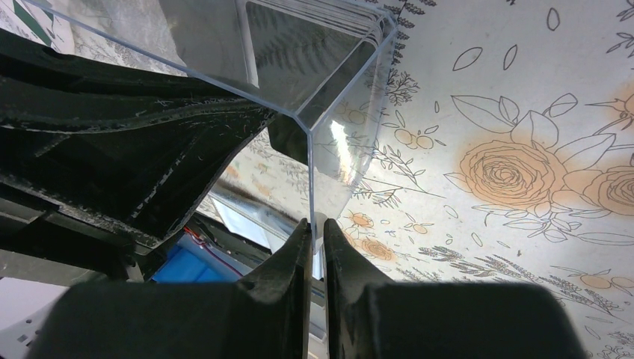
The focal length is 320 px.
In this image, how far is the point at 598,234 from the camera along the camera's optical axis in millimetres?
136

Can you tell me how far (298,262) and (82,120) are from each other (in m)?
0.07

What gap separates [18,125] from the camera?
3.17 inches

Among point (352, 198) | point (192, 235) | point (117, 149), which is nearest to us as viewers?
point (117, 149)

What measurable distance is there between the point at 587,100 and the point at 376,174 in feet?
0.34

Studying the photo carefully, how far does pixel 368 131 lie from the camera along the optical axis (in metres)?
0.15

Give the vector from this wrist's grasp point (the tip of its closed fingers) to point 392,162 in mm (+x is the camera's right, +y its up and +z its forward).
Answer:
(40, 29, 25)

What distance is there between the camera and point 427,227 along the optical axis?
203 mm

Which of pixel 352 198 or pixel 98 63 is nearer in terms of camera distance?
pixel 98 63

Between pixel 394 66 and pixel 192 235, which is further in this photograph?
pixel 192 235

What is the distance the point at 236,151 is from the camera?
0.489ft

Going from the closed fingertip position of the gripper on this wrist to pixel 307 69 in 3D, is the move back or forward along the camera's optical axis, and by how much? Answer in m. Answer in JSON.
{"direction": "back", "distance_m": 0.051}

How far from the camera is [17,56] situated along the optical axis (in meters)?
0.10

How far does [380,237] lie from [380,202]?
1.80 inches

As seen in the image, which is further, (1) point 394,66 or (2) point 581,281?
(2) point 581,281

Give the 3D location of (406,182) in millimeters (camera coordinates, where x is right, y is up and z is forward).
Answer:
(48, 1, 181)

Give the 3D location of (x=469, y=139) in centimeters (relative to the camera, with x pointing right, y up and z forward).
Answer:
(6.3, 1.9, 13.7)

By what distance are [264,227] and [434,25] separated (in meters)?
0.27

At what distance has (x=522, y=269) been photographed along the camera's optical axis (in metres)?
0.18

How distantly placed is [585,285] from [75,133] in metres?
0.23

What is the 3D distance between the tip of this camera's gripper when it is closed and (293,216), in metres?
0.16

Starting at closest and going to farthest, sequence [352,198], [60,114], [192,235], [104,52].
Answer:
[60,114] → [352,198] → [104,52] → [192,235]

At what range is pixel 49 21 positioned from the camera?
0.29 m

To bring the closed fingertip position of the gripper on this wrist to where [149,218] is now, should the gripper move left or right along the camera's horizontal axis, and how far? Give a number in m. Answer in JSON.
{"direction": "left", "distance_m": 0.070}

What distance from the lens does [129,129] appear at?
112mm

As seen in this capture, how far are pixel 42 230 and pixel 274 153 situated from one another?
14.7 cm

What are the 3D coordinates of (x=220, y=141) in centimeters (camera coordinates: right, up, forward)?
(-4.3, 1.8, 13.9)
